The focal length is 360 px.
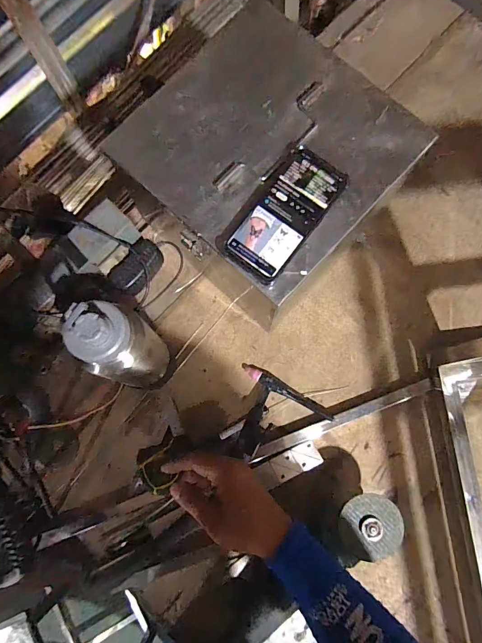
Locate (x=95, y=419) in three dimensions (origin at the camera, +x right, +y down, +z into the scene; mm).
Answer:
(-246, 168, 611)

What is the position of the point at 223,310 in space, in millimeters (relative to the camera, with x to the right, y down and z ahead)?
(-30, -17, 647)

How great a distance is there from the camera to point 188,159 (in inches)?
18.73

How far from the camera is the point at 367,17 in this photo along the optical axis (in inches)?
30.67

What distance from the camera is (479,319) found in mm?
615

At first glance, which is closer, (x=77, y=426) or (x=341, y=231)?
(x=341, y=231)

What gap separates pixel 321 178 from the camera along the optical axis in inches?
17.52

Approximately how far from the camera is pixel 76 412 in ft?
2.010

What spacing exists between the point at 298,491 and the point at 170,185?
0.479 metres

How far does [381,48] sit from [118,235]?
0.655 meters

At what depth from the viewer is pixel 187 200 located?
0.460 meters

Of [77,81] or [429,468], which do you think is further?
[77,81]

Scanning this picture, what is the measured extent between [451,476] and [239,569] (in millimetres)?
365

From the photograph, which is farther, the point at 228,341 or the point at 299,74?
the point at 228,341

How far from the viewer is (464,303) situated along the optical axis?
621 millimetres

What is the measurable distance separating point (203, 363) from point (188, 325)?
0.246 feet

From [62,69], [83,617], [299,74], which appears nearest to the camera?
[299,74]

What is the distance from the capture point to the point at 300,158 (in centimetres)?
44.9

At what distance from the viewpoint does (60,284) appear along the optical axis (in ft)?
1.571

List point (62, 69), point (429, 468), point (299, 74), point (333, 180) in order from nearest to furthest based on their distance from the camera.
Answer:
point (333, 180), point (299, 74), point (429, 468), point (62, 69)

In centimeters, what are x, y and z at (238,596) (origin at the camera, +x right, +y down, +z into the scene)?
(-0.3, 42.6, 53.1)

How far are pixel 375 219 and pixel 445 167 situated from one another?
0.159m

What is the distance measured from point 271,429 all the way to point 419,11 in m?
0.884
